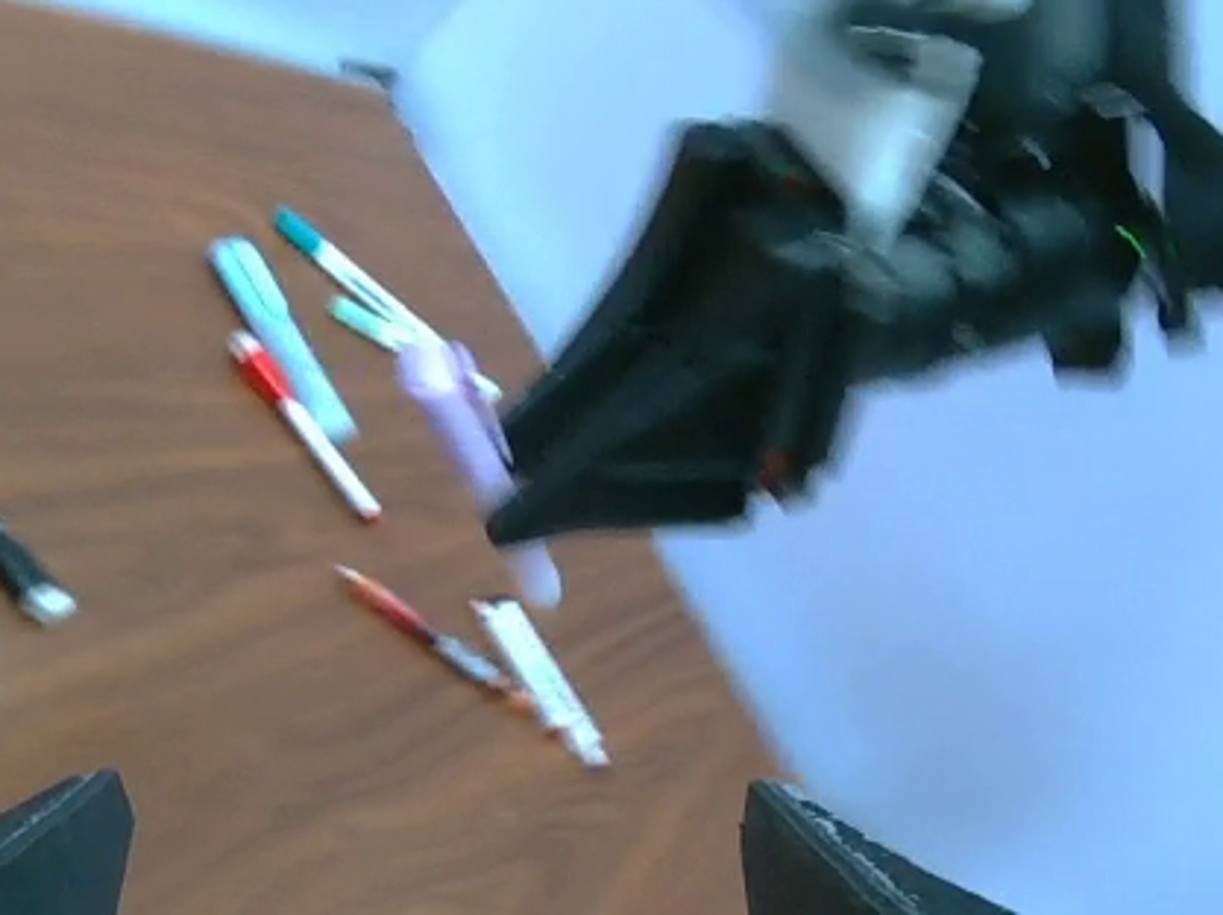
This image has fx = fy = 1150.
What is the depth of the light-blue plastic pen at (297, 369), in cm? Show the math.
True size ≈ 12.2 cm
Opposite edges: (225, 239), (338, 442)
Size in pixels = √((338 - 225)² + (442 - 239)²) = 232 px
Distance from the camera = focal length · true size / size in pixels = 1150 · 12.2 / 232 = 60.5 cm
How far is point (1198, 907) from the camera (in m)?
0.691
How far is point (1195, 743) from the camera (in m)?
0.674
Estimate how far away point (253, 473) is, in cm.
54.0
